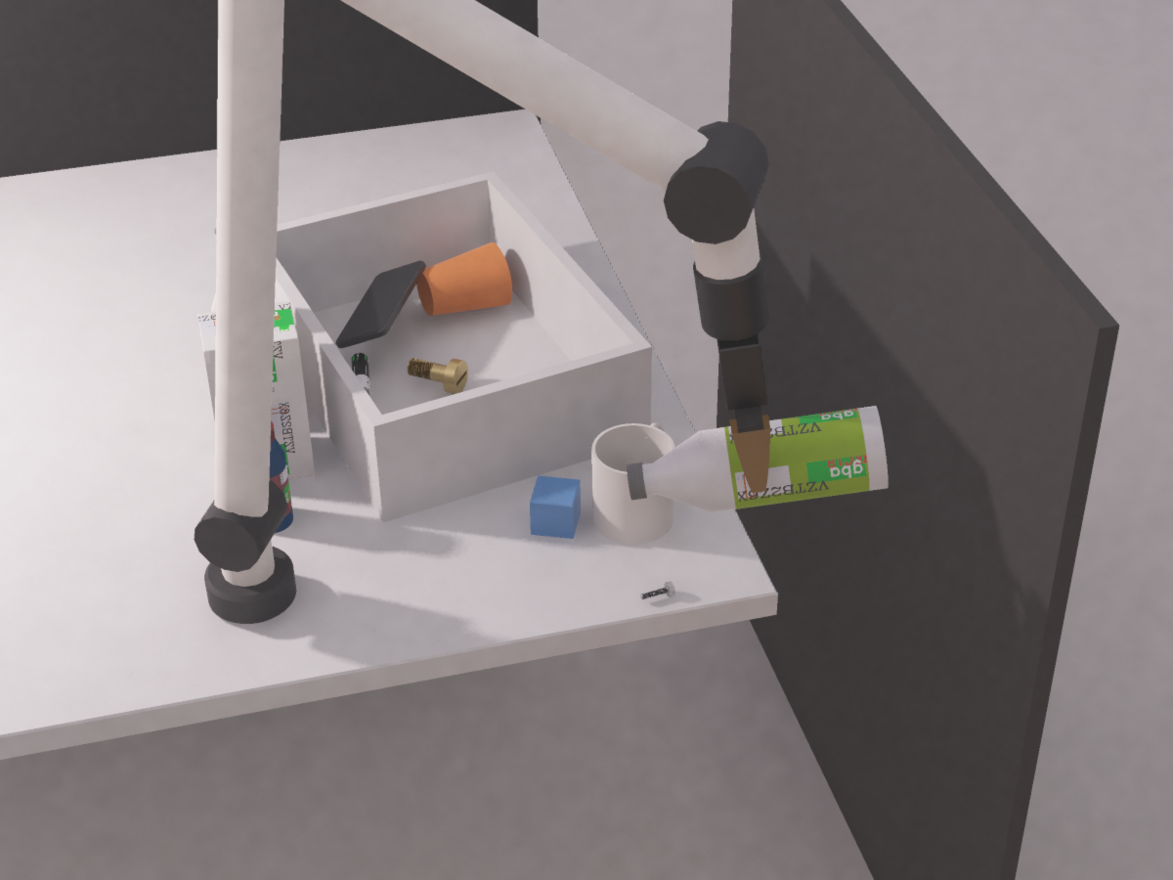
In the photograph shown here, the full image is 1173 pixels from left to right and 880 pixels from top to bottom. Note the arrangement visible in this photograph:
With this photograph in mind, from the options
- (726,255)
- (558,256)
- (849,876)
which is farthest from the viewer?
(849,876)

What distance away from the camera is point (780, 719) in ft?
9.449

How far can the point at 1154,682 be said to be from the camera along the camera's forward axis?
9.625 feet

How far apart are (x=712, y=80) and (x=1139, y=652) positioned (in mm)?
2018

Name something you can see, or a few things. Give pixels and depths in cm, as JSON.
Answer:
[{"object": "mug", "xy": [613, 484], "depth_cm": 185.3}, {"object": "cup", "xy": [466, 283], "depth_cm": 216.6}]

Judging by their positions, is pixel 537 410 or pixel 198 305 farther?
pixel 198 305

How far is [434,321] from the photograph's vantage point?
2.203 meters

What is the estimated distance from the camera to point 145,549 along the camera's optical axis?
1895 mm

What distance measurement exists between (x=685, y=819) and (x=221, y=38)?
1580 mm

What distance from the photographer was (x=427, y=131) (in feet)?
8.425

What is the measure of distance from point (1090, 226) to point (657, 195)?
903mm

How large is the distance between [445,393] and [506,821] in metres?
0.868

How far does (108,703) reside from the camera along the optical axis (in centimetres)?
172.6

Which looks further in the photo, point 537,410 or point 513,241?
point 513,241

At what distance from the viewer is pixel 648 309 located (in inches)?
148.07

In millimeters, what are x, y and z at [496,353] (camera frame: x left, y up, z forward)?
(101, 96, 2150)

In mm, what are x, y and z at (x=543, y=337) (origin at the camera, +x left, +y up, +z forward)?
(48, 115, 2174)

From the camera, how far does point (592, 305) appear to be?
2031mm
